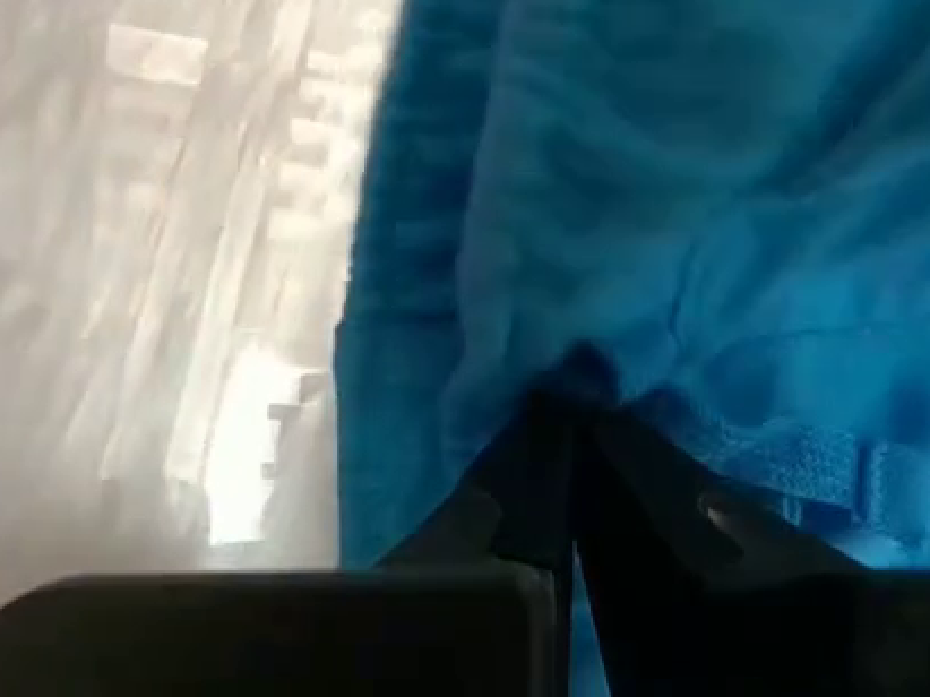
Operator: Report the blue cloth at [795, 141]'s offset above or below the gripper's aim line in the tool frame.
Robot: 3.8 cm up
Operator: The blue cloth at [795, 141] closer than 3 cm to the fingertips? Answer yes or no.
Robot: no
